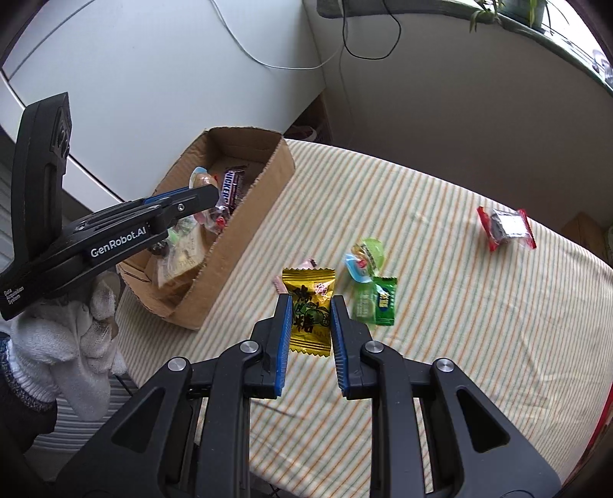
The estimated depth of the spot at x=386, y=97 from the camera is 21.5 inches.
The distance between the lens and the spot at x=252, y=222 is 10.6 inches.
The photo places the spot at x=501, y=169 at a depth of 19.5 inches.
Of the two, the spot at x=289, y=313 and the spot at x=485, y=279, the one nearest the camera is the spot at x=289, y=313.
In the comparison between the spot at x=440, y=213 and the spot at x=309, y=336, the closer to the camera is the spot at x=309, y=336.
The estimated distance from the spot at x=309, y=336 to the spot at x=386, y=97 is 26.0 inches.
